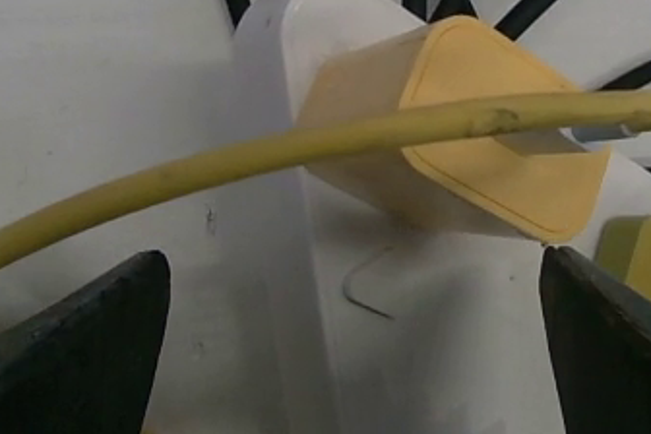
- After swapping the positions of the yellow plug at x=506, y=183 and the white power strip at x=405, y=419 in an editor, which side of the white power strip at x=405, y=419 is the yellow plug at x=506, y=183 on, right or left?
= left
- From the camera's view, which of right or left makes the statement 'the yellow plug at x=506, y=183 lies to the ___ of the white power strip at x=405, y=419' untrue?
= left
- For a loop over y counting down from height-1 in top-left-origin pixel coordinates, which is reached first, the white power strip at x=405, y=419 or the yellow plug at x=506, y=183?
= the white power strip
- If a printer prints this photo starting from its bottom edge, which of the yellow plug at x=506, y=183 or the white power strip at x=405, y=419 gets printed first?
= the white power strip
